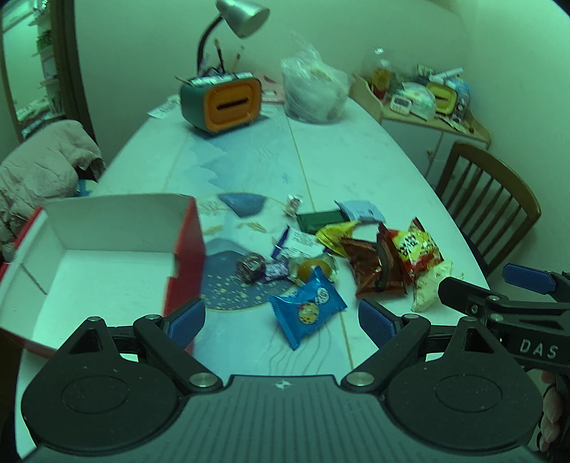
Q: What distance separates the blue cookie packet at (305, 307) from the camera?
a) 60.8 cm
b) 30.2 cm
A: b
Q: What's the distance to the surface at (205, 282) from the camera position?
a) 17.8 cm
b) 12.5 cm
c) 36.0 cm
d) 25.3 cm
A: c
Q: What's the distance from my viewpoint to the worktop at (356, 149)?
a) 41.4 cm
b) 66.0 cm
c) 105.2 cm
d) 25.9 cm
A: b
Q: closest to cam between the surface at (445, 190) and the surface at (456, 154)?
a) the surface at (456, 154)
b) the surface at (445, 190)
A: a
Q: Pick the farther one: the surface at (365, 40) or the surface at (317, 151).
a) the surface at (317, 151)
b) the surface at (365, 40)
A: b
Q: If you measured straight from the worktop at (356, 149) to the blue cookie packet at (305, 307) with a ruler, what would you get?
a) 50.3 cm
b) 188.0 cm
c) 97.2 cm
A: a
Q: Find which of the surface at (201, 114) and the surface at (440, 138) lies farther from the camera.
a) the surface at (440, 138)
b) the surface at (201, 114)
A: a
